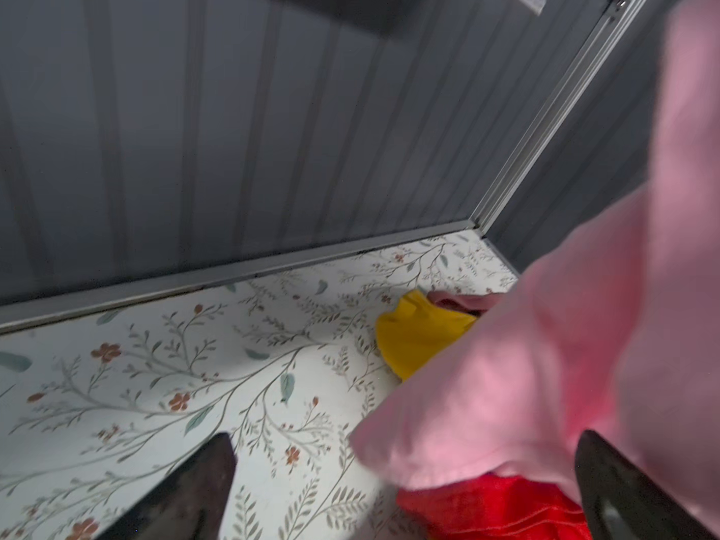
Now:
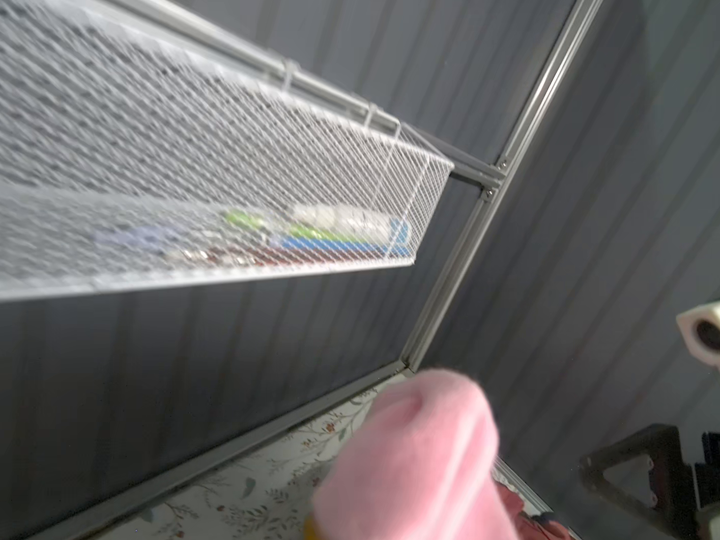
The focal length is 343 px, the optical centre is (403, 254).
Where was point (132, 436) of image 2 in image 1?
[213, 210]
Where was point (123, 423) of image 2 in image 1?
[204, 191]
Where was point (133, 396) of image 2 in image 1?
[211, 160]
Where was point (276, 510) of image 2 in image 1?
[347, 311]
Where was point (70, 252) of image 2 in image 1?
out of view
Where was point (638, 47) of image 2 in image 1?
out of view
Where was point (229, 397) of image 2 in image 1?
[303, 200]
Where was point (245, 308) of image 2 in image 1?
[321, 84]
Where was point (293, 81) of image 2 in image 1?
out of view
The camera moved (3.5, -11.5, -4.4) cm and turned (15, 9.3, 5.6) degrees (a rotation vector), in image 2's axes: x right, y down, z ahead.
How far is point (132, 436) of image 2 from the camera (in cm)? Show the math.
In image 1: (213, 210)
Lens distortion: small, but non-square pixels can throw off triangulation
Depth ≈ 37.5 cm
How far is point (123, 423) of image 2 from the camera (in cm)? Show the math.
In image 1: (204, 191)
Lens distortion: small, but non-square pixels can throw off triangulation
Depth ≈ 36.0 cm
